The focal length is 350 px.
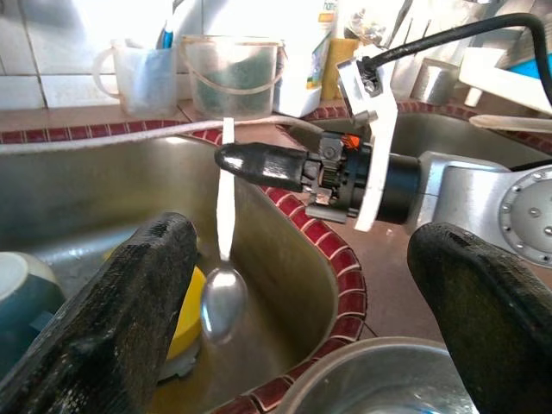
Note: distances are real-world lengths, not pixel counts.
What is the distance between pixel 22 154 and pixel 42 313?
15.7 centimetres

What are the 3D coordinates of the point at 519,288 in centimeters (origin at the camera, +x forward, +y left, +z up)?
(6.5, -4.5, -1.5)

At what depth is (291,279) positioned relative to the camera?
306 millimetres

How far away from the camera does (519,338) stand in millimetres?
61

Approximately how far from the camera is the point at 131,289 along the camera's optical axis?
0.065m

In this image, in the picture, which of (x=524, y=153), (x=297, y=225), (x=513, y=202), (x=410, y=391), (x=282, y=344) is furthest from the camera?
(x=524, y=153)

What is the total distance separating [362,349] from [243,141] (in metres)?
0.292

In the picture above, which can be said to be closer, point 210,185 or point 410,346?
point 410,346

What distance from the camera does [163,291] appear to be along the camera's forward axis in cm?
7.8

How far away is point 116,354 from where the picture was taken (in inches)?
2.29

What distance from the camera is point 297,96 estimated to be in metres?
0.463

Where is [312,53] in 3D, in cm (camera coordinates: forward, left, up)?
(43.8, -4.1, 19.6)

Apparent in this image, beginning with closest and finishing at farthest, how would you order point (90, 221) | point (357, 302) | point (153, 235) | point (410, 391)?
point (153, 235) < point (410, 391) < point (357, 302) < point (90, 221)

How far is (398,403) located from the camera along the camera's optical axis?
0.524 ft

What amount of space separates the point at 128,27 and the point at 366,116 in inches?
13.55

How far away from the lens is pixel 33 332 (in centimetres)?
27.8

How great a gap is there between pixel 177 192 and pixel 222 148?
7.96 inches

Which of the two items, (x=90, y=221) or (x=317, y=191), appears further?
(x=90, y=221)

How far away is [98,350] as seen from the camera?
0.055 meters

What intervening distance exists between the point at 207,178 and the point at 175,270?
337mm

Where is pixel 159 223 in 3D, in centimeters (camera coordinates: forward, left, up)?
(9.0, 3.2, -0.4)

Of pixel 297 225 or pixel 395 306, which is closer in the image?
pixel 395 306

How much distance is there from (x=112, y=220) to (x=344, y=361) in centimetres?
35.6
